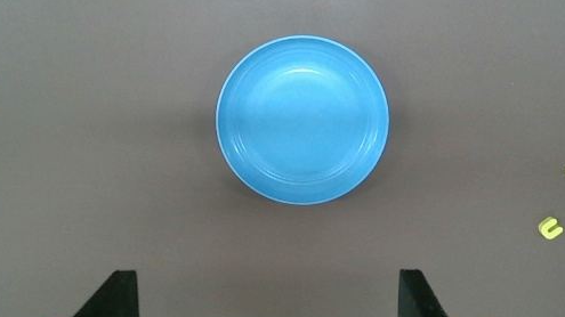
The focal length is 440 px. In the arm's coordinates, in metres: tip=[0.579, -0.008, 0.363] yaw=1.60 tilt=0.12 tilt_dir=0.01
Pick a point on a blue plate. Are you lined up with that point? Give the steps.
Blue plate: pixel (303, 107)
Spot straight below the gripper: (289, 101)
Error right in the picture ≈ 0.015 m
Error up in the picture ≈ -0.007 m
Picture right, in the arm's axes = (cos(yaw), sin(yaw)) = (cos(1.60), sin(1.60)) = (-0.029, 1.000)
Picture up, in the arm's axes = (-sin(yaw), cos(yaw)) = (-1.000, -0.029)
Move = error right * picture right + error up * picture up = 0.015 * (-0.029, 1.000) + (-0.007) * (-1.000, -0.029) = (0.007, 0.015) m
Goal = tip + move = (0.579, -0.008) + (0.007, 0.015) = (0.586, 0.007) m
Distance to move = sqrt(0.007^2 + 0.015^2) = 0.017 m
Lined up (within 0.02 m)? 0.017 < 0.02, so yes
